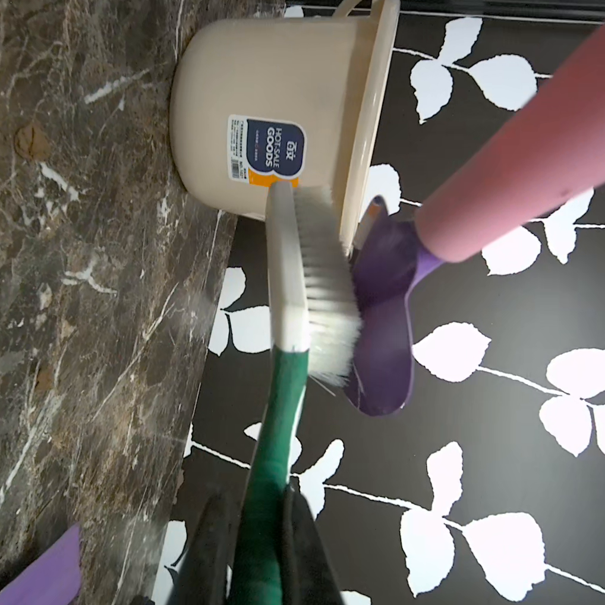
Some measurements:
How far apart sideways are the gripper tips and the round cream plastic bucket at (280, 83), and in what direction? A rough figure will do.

2 cm right.

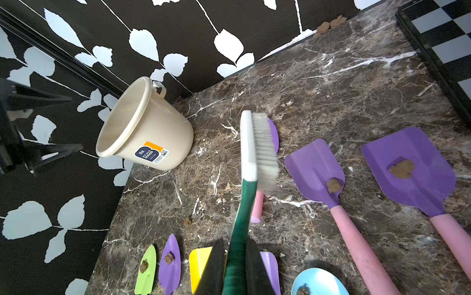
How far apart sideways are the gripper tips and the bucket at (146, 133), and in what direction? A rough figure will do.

20 cm left.

